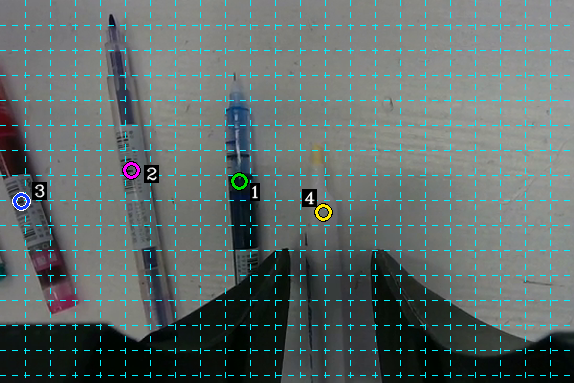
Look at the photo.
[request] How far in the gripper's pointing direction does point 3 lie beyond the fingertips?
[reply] Only counting the approach direction, point 3 is forward of the fingertip plane by 0.9 in.
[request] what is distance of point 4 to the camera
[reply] Point 4 has a depth from the camera of 6.2 in.
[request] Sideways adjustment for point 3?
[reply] The lateral shift required before the jaws line up with point 3 is 5.0 in left.
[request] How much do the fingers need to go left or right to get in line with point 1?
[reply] Compared with the fingertips, point 1 sits off to the side by 1.3 in left.
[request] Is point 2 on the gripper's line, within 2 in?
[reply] No.
